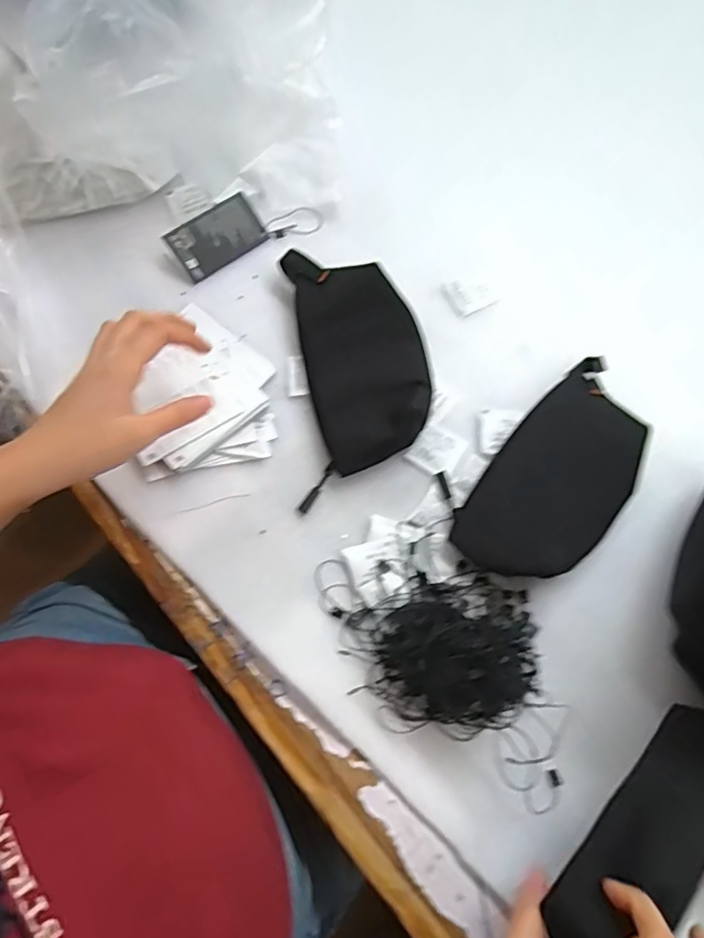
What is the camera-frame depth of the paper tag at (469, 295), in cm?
53.1
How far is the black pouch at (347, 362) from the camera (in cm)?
47.5
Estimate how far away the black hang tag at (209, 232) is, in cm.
53.5
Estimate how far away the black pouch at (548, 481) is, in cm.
44.2
